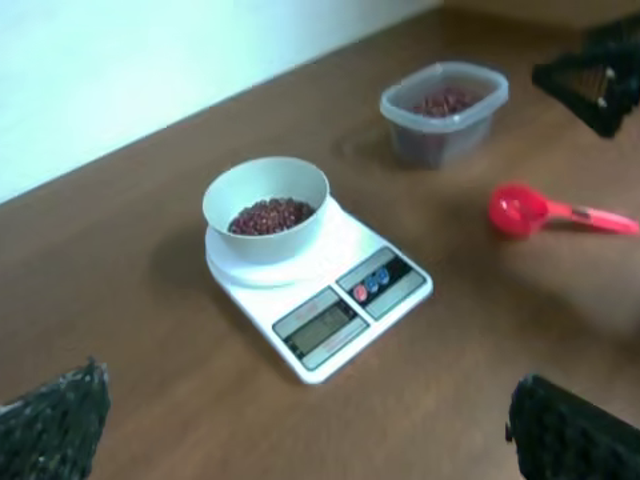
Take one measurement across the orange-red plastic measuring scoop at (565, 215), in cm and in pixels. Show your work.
Actual size ≈ 15.3 cm
Opposite edges: (488, 207), (639, 224)
Size in the image = √((639 − 488)² + (224 − 207)²) = 152 px
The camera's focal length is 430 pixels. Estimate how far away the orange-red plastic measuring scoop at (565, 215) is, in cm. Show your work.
Distance = focal length × actual size / size in the image = 430 × 15.3 / 152 = 43.3 cm
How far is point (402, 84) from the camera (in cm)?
57.0
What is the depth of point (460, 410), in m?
0.330
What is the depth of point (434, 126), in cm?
49.2
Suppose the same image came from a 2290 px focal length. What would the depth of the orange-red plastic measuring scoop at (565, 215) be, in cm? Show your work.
Distance = focal length × actual size / size in the image = 2290 × 15.3 / 152 = 230.5 cm
